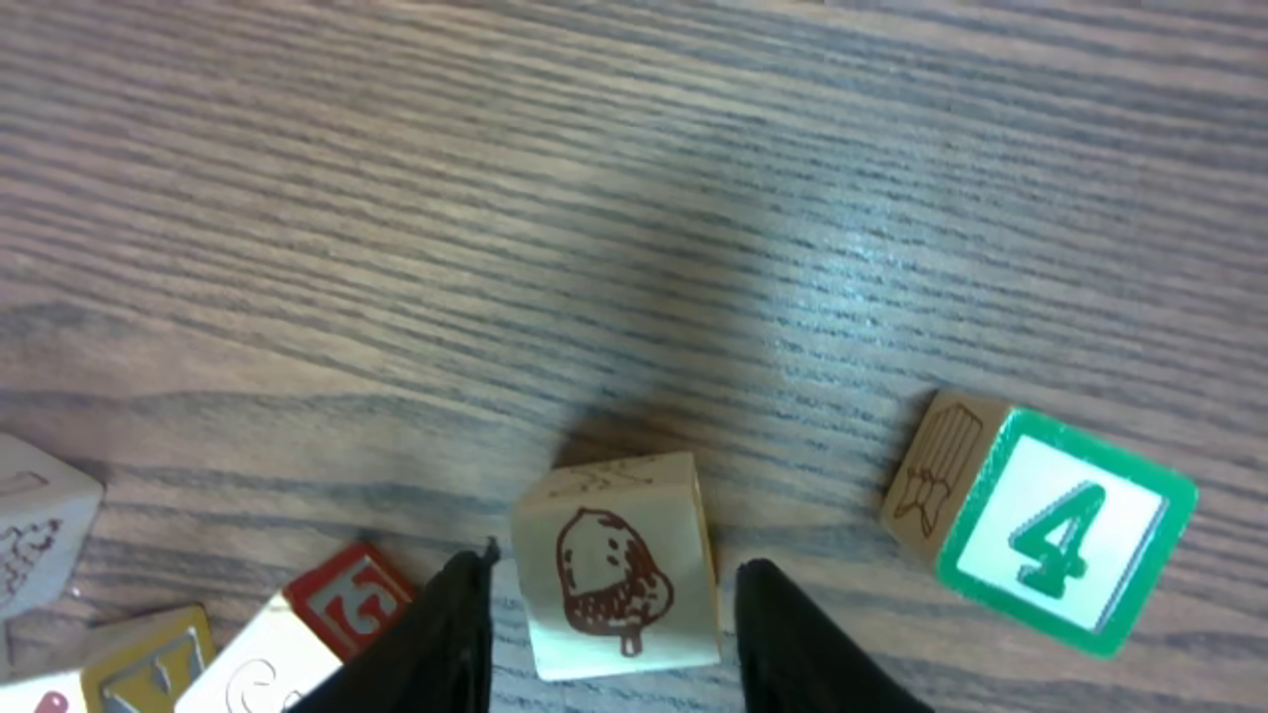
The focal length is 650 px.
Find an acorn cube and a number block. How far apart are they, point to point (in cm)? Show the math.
Acorn cube: at (605, 555), depth ≈ 10.2 cm
Number block: at (1045, 529), depth ≈ 9.5 cm
Offset across the image ≈ 6.6 cm
Depth offset = 10.2 − 9.5 = 0.7 cm
Distance = √(offset across the image² + depth offset²) = √(6.6² + 0.7²) = 6.6 cm
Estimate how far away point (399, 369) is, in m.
0.137
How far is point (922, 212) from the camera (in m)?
0.124
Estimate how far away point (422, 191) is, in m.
0.135
